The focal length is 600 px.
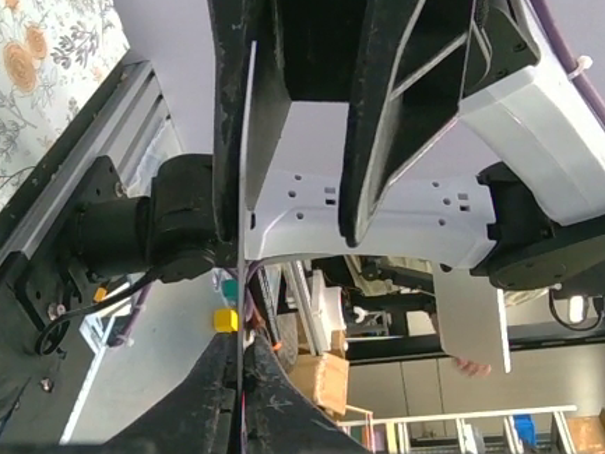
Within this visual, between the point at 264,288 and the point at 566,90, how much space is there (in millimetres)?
770

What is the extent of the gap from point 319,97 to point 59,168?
1.186ft

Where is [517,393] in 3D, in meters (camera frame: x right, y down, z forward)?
(1.685, 1.316, 4.802)

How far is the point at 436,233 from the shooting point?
1.513 feet

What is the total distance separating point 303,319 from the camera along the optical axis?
4.905ft

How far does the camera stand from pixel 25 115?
0.46 m

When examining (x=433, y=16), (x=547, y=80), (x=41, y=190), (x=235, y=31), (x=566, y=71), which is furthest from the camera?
(x=41, y=190)

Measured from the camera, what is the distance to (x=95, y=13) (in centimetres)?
60.8

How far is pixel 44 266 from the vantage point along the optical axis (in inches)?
16.91

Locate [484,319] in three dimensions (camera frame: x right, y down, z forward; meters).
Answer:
(0.326, 0.169, 1.109)

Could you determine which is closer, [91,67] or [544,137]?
[544,137]

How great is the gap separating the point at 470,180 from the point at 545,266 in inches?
3.39

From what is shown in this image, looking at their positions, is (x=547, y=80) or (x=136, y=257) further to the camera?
(x=136, y=257)

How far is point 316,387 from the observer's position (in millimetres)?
3275

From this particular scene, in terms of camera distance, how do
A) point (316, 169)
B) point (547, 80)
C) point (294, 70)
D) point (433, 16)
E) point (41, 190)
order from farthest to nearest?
point (316, 169), point (41, 190), point (547, 80), point (294, 70), point (433, 16)

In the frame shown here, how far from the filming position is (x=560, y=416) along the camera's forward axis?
14.868 feet

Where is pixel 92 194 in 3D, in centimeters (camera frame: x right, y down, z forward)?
(-18.5, -2.8, 51.8)

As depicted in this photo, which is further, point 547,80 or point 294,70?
point 547,80

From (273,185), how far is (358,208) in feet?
1.08

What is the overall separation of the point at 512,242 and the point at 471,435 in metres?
4.57

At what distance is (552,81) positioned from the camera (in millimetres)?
336

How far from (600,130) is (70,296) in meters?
0.39

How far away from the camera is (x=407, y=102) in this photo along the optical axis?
18.0cm
